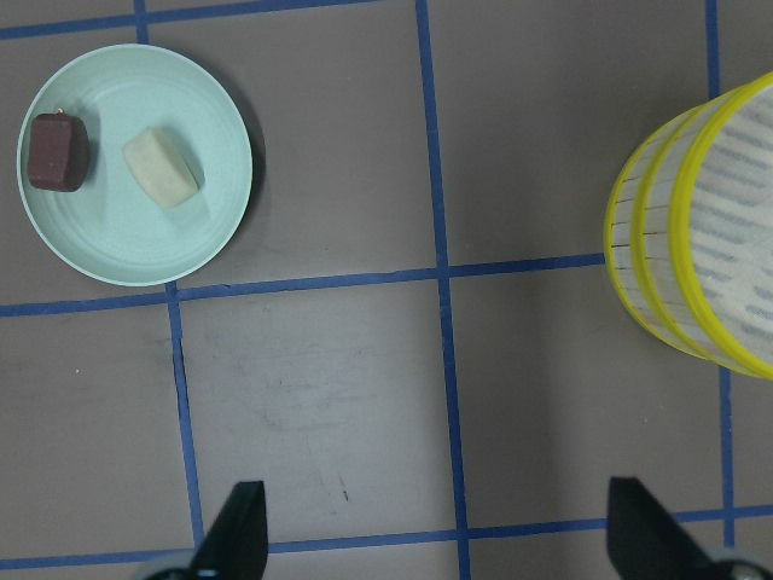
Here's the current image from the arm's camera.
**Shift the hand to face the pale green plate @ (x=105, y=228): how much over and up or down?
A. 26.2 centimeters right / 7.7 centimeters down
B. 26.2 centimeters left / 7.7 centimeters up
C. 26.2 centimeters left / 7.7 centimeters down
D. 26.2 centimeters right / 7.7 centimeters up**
B

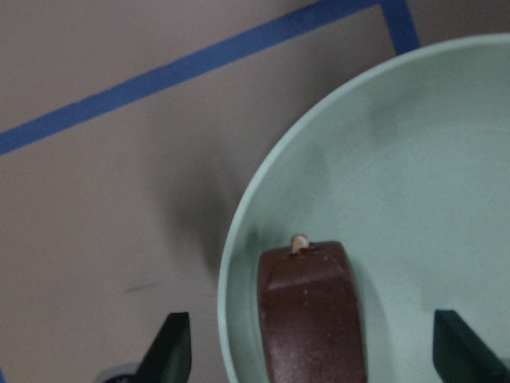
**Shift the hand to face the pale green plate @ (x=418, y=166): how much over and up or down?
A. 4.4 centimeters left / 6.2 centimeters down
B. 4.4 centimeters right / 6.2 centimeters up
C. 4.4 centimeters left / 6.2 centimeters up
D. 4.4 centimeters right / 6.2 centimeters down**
B

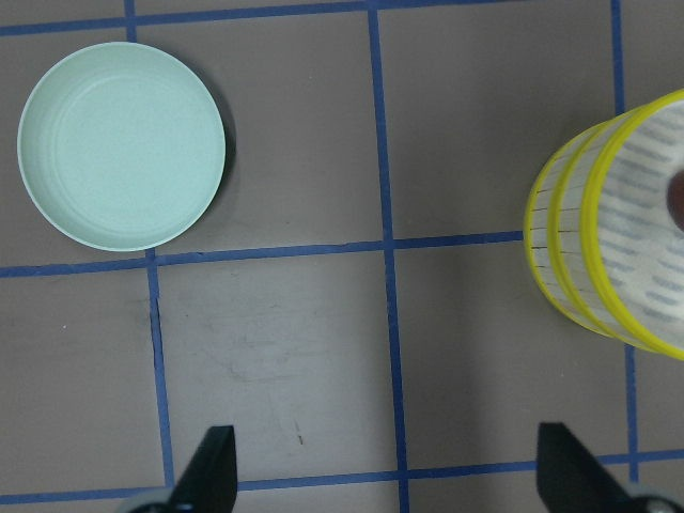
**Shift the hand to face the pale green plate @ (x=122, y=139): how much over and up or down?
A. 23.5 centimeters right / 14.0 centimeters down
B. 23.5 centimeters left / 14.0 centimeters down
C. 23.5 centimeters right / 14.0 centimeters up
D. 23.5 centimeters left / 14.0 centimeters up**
D

